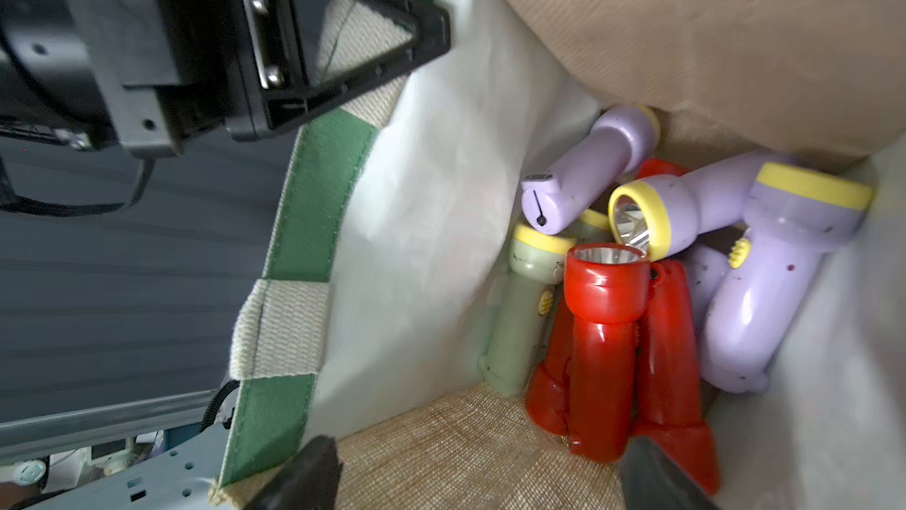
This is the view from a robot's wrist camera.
<question>Along the approach axis only, how far from the fingertips to the red flashlight at (604, 268) in millimetres? Return JSON.</question>
<answer>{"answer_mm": 116}</answer>
<question>left/right distance from the fingertips to the red flashlight at (604, 268)
(Unit: millimetres) Return JSON. Use signs: + is right.</question>
<answer>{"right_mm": 64}</answer>
